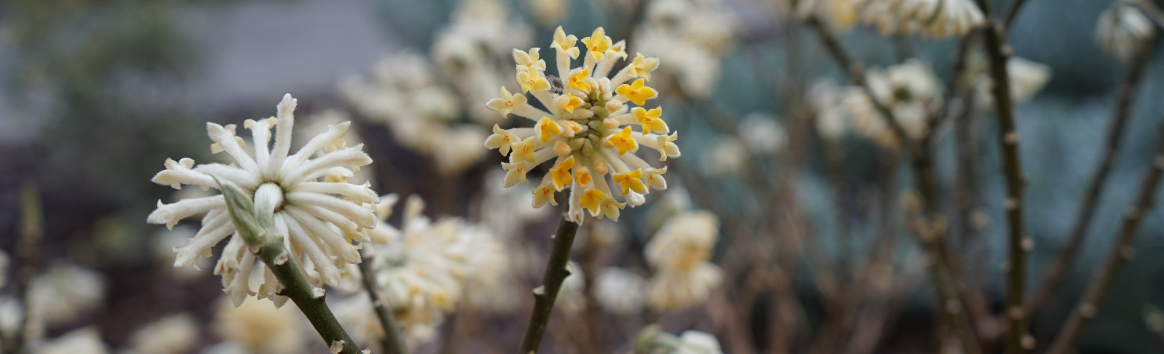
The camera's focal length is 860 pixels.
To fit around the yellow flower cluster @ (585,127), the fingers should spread 39 mm.
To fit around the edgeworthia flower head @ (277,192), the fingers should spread 49 mm.
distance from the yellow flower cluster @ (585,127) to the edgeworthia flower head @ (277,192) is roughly 67 mm
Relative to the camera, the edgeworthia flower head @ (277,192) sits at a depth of 183 mm.
